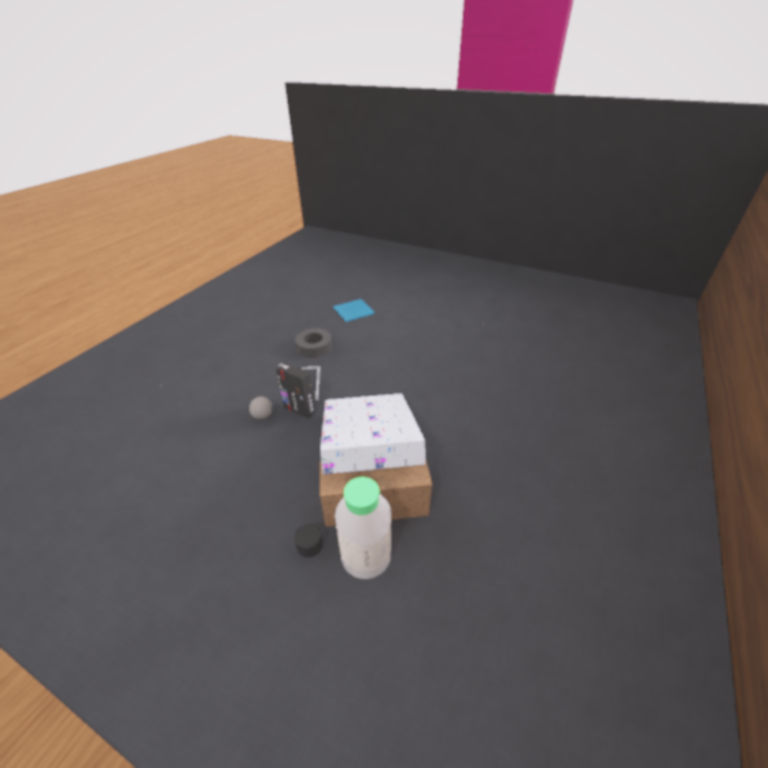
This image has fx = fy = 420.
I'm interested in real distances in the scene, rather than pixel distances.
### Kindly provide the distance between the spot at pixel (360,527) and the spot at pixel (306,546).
0.086 m

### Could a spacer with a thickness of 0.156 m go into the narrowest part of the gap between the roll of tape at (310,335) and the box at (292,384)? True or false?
False

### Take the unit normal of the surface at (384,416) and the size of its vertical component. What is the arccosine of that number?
25°

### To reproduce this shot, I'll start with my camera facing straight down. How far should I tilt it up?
50°

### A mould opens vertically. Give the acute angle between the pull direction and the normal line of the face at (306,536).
0°

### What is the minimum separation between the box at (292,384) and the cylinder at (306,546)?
0.173 m

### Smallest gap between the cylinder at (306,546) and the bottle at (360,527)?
0.021 m

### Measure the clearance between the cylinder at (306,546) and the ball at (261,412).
0.183 m

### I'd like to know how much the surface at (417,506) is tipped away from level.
90°

